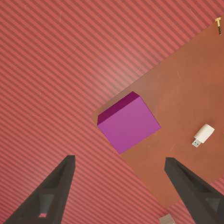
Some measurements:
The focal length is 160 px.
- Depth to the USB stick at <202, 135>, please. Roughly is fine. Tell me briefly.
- The USB stick at <202, 135> sits about 0.29 m away.
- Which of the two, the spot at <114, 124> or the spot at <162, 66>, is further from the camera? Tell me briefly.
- The more distant is the spot at <162, 66>.
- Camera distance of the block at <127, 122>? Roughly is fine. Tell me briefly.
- I'd estimate 0.23 m.
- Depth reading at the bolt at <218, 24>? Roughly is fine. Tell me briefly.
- That's 0.25 m.
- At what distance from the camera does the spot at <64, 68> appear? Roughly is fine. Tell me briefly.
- Looks like 0.26 m.
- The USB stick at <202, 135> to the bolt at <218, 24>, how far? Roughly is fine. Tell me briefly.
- Approximately 0.17 m.
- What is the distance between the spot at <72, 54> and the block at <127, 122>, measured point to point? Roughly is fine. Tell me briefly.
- Best guess: 0.14 m.
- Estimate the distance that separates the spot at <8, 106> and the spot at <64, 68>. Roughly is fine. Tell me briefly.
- Just about 0.12 m.
